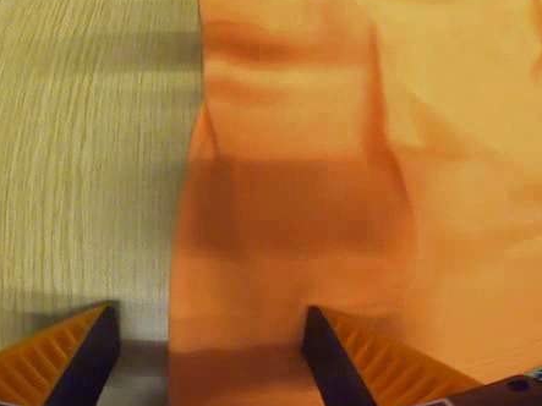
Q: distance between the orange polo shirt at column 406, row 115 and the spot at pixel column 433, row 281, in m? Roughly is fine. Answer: 0.09 m
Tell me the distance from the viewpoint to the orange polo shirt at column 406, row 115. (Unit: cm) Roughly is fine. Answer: 17 cm
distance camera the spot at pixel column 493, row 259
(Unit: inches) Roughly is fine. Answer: 6 in
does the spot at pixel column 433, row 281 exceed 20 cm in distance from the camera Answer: No
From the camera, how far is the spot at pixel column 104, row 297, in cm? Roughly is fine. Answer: 15 cm
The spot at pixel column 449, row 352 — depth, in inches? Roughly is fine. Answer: 6 in
